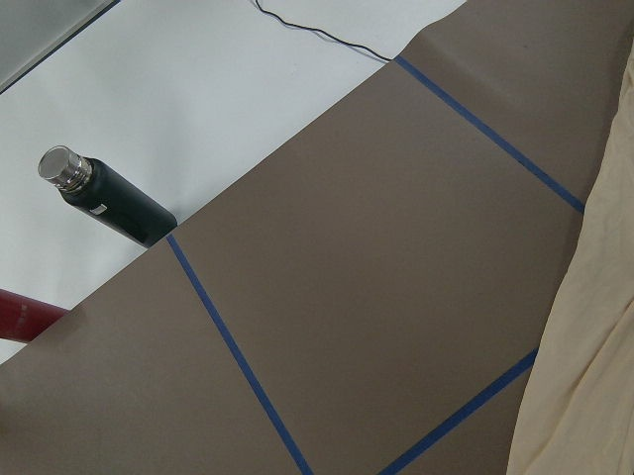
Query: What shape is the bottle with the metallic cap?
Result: A tall, slim cylinder
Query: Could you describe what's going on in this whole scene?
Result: A brown surface marked with strips of tape fills most of the view, with a pale cloth draped along the right side. At the upper left is a white area where a dark bottle with a metallic cap stands, with part of a red object near the left edge and a thin dark cable at the top.
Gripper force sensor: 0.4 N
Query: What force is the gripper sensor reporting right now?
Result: The gripper force sensor is reading 0.4 N.
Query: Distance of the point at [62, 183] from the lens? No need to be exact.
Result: about 57 cm
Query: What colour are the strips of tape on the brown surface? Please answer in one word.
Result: Blue
